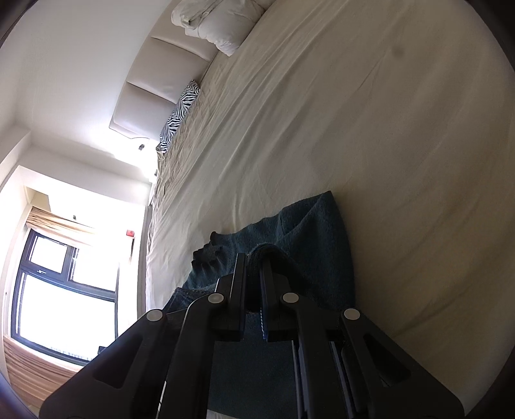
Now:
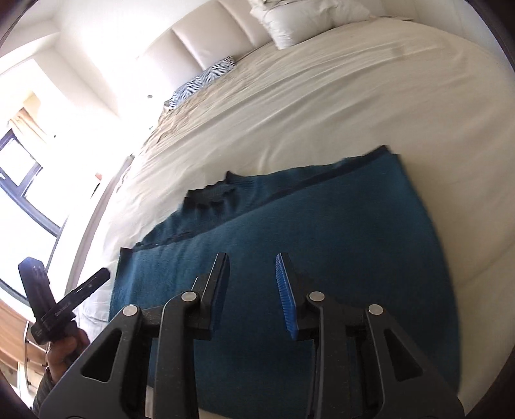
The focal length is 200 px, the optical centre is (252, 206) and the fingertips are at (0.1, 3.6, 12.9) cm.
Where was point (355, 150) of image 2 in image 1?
[297, 189]
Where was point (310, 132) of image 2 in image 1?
[262, 171]
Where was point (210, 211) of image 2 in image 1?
[212, 269]
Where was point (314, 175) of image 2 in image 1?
[265, 231]
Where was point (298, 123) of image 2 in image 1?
[253, 160]
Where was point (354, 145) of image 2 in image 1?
[296, 183]
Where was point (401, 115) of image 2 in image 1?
[335, 124]
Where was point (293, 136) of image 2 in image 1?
[251, 179]
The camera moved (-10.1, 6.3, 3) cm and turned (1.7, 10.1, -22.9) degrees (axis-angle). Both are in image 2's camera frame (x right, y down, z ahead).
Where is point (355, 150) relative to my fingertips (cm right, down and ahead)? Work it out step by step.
Same point in image 1: (297, 189)
Lens distortion: too large to triangulate
Depth by eye ~ 20.1 cm
Right of the camera ~ 12.0 cm
Down from the camera ~ -6.5 cm
From the fingertips = (right, down, depth) - fingertips = (12.0, -6.5, 20.1) - (0.1, 3.6, 12.9) = (11.9, -10.1, 7.2) cm
If I closed now, would that point be between the fingertips? no
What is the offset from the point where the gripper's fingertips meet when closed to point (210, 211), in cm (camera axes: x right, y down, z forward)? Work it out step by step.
Same point in image 1: (212, 269)
Lens distortion: small
Corrected for the turn = (212, 269) rotated by (-1.7, -10.1, 22.9) degrees = (149, 250)
Shift in x = 149 - 210 = -61 px
Pixels from centre = 149 - 252 = -103 px
Depth = (focal length * move right - pixels from centre * move ahead) / shift = (200 * (-10.1) - (-103) * 3) / (-61) = (-2020 - (-309)) / (-61) = -1711 / (-61) = 28.0 cm
Right of the camera = (x - centre x) * depth / focal length = (210 - 252) * 28.0 / 200 = -5.9 cm
Down from the camera = (y - centre y) * depth / focal length = (211 - 206) * 28.0 / 200 = 0.7 cm
From the fingertips = (right, down, depth) - fingertips = (-5.9, 0.7, 28.0) - (0.1, 3.6, 12.9) = (-6.0, -2.9, 15.1) cm
If I closed now, would that point be between the fingertips? no
